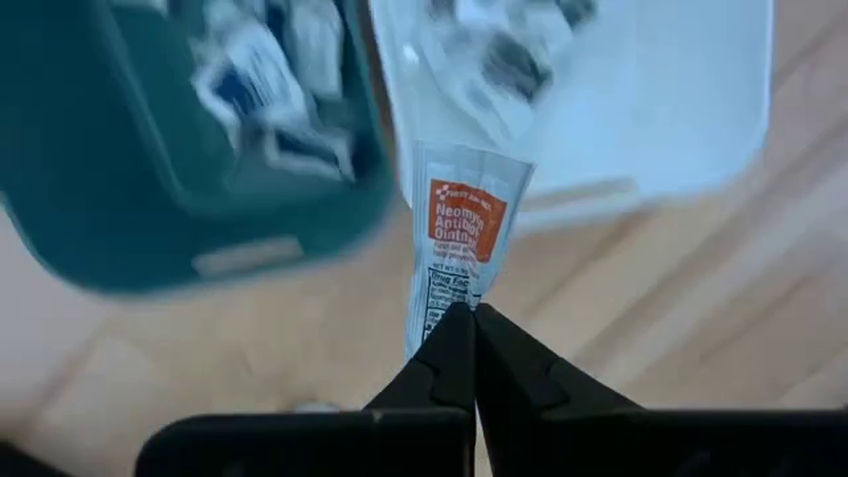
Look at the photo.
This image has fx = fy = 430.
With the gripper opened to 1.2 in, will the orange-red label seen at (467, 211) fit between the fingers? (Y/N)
Y
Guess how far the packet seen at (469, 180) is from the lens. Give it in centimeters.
About 10.4 cm.
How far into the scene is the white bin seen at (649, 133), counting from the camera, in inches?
9.2 in or so.
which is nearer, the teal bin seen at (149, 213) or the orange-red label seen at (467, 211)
The closer one is the orange-red label.
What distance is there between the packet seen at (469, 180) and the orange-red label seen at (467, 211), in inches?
I get 0.3 in.
